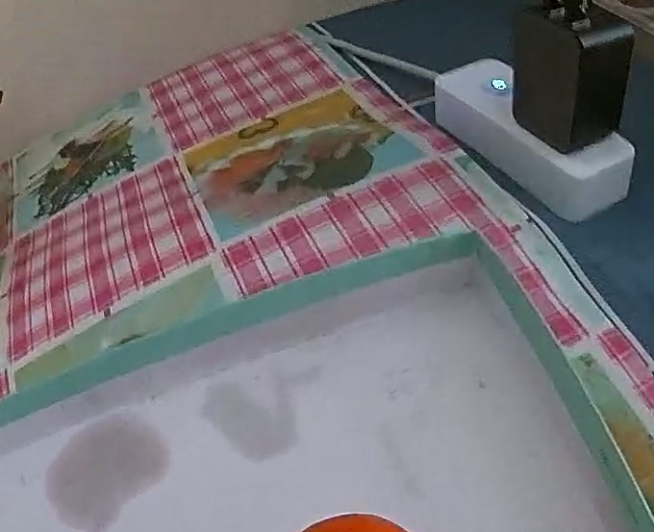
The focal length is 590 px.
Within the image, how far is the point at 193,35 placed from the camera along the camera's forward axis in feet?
1.470

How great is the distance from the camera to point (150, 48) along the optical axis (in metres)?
0.442

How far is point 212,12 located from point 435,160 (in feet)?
0.843

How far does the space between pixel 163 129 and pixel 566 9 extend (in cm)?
27.4

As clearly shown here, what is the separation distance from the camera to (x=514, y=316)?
0.696ft

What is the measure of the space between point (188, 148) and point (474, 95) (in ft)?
0.586

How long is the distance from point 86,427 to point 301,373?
3.86 inches

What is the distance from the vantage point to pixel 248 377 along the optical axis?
0.769 ft

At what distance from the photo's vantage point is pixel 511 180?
0.294m

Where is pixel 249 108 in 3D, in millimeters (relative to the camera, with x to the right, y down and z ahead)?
(-52, -109, 390)

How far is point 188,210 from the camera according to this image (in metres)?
0.313

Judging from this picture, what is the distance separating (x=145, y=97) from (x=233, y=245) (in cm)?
21.5

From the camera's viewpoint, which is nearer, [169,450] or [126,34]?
[169,450]

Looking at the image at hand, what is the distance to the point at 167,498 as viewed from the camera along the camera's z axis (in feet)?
0.671

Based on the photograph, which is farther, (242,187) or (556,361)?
(242,187)

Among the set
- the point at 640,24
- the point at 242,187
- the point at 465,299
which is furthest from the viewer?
the point at 640,24

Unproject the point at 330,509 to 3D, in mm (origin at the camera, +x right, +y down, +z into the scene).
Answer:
(1, 83, 190)

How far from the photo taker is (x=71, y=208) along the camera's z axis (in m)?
0.363

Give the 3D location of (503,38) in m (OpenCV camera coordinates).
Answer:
(0.127, -0.178, 0.410)

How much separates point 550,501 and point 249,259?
170 mm

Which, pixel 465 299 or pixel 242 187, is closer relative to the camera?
pixel 465 299

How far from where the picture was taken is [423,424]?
20.5cm

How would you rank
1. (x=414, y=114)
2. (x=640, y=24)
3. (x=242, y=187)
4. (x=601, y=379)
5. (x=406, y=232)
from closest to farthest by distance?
(x=601, y=379) → (x=406, y=232) → (x=242, y=187) → (x=414, y=114) → (x=640, y=24)
